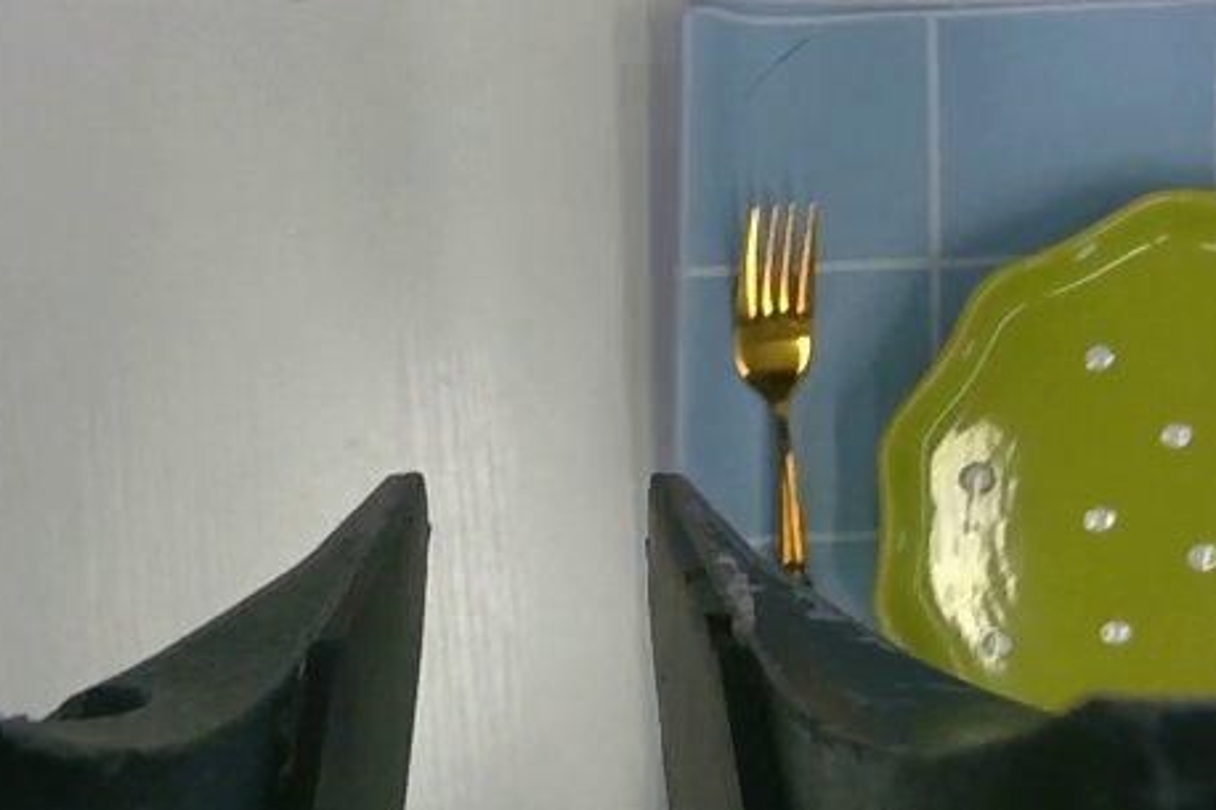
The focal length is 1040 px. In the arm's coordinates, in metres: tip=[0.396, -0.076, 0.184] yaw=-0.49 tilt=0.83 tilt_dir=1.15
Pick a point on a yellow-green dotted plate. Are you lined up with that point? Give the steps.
Yellow-green dotted plate: at (1132, 466)
Going straight down, the gripper lands at: (581, 395)
Gap right in the image ≈ 0.160 m
Gap up in the image ≈ -0.019 m
Image right, in the arm's axes = (cos(yaw), sin(yaw)) = (cos(-0.49), sin(-0.49)) = (0.882, -0.471)
Image up, in the arm's axes = (-sin(yaw), cos(yaw)) = (0.471, 0.882)
Move = gap right × image right + gap up × image up = 0.160 × (0.882, -0.471) + (-0.019) × (0.471, 0.882) = (0.132, -0.092) m
New position = tip + move = (0.396, -0.076) + (0.132, -0.092) = (0.528, -0.168) m
Distance to move = √(0.132² + (-0.092)²) = 0.161 m
Lined up (within 0.02 m)? 0.161 ≥ 0.02, so no
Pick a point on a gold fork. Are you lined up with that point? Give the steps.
Gold fork: at (773, 306)
Going straight down, the gripper lands at: (581, 395)
Gap right in the image ≈ 0.057 m
Gap up in the image ≈ 0.027 m
Image right, in the arm's axes = (cos(yaw), sin(yaw)) = (cos(-0.49), sin(-0.49)) = (0.882, -0.471)
Image up, in the arm's axes = (-sin(yaw), cos(yaw)) = (0.471, 0.882)
Move = gap right × image right + gap up × image up = 0.057 × (0.882, -0.471) + 0.027 × (0.471, 0.882) = (0.063, -0.003) m
New position = tip + move = (0.396, -0.076) + (0.063, -0.003) = (0.459, -0.079) m
Distance to move = √(0.063² + (-0.003)²) = 0.063 m
Lined up (within 0.02 m)? 0.063 ≥ 0.02, so no
